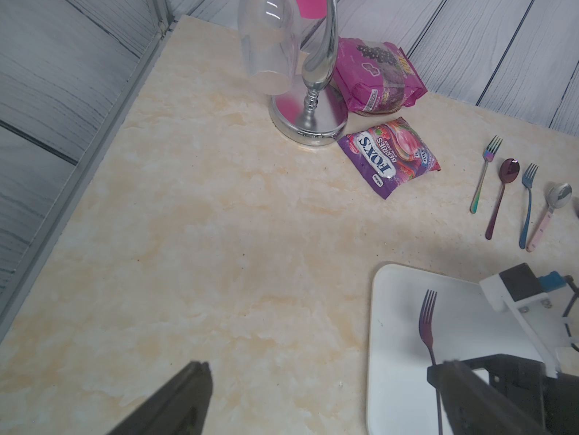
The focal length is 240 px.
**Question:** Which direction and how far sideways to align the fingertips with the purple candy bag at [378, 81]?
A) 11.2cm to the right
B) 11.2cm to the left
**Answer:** A)

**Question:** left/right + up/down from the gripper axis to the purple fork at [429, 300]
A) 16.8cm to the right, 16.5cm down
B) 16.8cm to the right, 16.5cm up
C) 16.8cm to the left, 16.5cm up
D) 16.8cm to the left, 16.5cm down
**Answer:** A)

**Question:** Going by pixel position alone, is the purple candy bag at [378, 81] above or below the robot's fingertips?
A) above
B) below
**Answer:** A)

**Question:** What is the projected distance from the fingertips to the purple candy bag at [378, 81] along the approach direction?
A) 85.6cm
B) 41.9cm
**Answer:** B)

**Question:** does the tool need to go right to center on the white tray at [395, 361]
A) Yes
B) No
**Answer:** A)

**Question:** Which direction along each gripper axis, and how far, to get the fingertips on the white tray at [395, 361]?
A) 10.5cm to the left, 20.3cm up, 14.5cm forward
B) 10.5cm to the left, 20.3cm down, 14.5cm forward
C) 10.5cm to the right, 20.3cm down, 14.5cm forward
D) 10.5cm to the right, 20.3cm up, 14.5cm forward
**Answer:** C)

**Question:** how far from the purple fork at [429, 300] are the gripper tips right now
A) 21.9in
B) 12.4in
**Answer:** B)

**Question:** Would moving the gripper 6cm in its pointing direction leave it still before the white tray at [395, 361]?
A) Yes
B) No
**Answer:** A)

